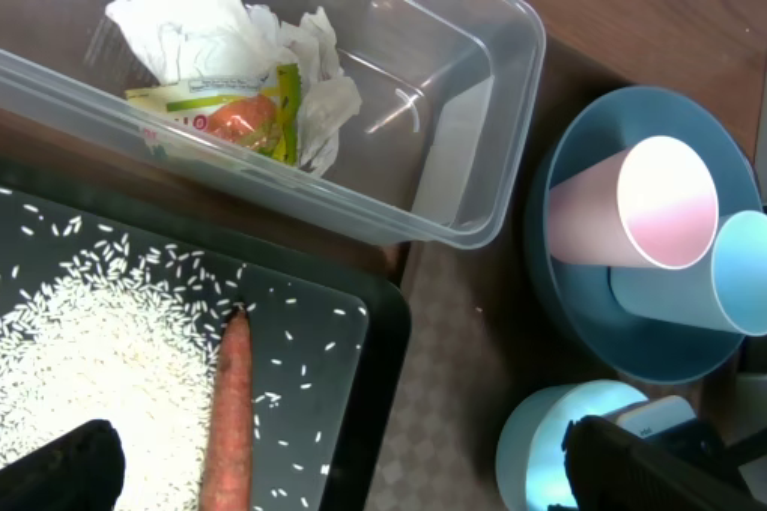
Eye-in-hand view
How far should the end effector advance along its axis to be level with the blue plate at (x=662, y=352)?
a. 21.3 cm
b. 12.4 cm
c. 62.9 cm
d. 36.6 cm
a. 21.3 cm

In the photo, does the blue plate at (x=662, y=352) appear to the left of the hand?
a. Yes
b. No
b. No

